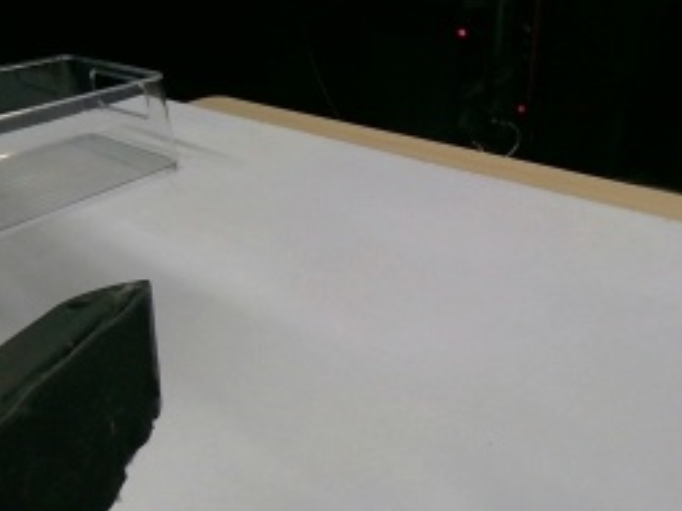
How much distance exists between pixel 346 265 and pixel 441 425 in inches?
5.40

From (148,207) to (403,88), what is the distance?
1.216 meters

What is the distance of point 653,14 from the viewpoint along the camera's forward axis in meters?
1.335

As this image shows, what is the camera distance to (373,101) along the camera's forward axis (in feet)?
5.306

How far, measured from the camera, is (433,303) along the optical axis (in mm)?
316

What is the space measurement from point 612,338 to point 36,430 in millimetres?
272

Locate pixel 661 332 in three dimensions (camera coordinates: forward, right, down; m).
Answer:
(0.279, 0.158, 0.038)

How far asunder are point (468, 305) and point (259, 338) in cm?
11.0

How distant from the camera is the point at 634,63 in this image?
4.305 feet

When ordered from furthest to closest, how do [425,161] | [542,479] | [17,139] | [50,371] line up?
1. [425,161]
2. [17,139]
3. [542,479]
4. [50,371]

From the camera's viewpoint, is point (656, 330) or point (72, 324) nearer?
point (72, 324)

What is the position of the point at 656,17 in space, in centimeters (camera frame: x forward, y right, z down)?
(135.3, 75.4, -56.9)

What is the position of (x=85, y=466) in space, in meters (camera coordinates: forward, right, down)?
(0.074, -0.031, 0.026)

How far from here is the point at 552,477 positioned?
0.213 metres

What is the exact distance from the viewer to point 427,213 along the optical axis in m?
0.408

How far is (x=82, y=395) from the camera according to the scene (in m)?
0.073

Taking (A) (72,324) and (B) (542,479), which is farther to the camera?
(B) (542,479)

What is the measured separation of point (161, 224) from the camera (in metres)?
0.420

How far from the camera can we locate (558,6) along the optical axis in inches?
59.69

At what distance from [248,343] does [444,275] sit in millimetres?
118

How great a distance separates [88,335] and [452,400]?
201 mm

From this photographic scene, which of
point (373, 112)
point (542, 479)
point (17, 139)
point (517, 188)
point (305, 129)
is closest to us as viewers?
point (542, 479)

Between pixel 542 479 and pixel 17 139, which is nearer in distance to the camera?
pixel 542 479
